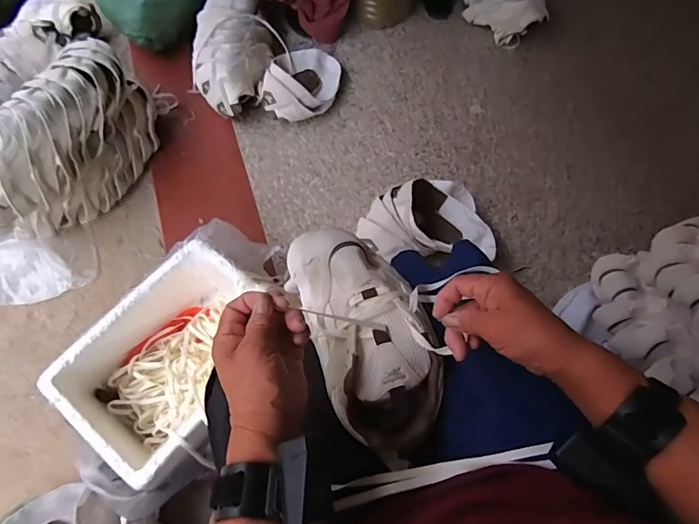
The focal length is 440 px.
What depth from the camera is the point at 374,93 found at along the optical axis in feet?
3.96

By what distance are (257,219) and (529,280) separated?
0.62m

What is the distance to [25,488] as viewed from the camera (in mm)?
833

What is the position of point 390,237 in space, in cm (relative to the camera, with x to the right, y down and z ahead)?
(8.4, -4.8, 89.0)

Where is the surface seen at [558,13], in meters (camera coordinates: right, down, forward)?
(0.624, -0.740, 1.300)

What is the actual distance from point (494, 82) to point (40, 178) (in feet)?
3.65

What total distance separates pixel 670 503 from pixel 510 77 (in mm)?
1188

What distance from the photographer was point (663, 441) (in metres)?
0.30

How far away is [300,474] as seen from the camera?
0.30m

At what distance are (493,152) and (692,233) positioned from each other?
1.624 ft

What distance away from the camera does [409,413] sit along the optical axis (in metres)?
0.43

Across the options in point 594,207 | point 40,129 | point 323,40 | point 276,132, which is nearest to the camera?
point 40,129

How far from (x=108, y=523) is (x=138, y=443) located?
0.410 feet

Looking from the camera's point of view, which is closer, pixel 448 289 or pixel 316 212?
pixel 448 289

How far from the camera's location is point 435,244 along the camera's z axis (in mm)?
868

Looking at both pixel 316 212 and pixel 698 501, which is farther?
pixel 316 212

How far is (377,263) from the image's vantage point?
1.675ft

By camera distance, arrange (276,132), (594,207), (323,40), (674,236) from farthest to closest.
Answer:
1. (323,40)
2. (276,132)
3. (594,207)
4. (674,236)

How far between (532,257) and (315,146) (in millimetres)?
588

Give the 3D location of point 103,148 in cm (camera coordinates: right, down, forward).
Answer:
(-52.6, -24.3, 98.3)

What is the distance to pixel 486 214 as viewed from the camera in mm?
1034

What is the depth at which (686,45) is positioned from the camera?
131.9 centimetres

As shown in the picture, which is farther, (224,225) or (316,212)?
(316,212)
